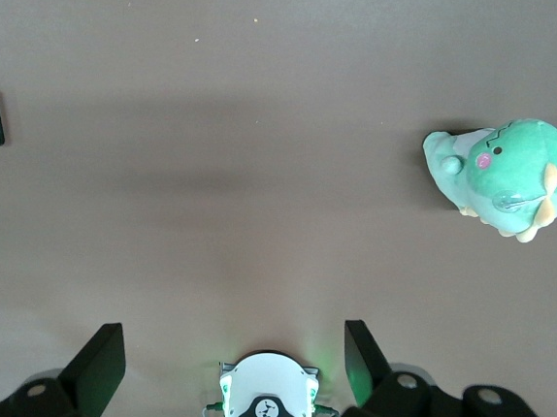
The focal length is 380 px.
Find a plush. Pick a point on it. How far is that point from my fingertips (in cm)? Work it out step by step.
Where the fingertips would meet: pixel (234, 328), depth ≈ 16.4 cm
Plush: pixel (502, 173), depth ≈ 38.7 cm
Ahead = object depth − fingertip depth = 38.7 − 16.4 = 22.3 cm
Right of the fingertips ≈ 26.3 cm
Down from the fingertips ≈ -7.9 cm
Total distance = √(ahead² + right² + down²) = √(22.3² + 26.3² + (-7.9)²) = 35.4 cm
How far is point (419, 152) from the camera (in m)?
0.546
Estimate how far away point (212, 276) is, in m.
0.643
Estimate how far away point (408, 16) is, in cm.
48.1
